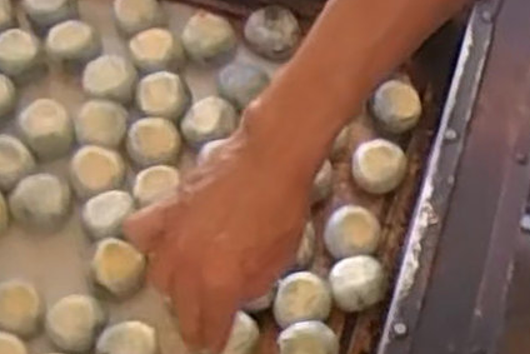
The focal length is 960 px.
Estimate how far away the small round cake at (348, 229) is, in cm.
68.0
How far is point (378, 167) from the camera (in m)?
0.704
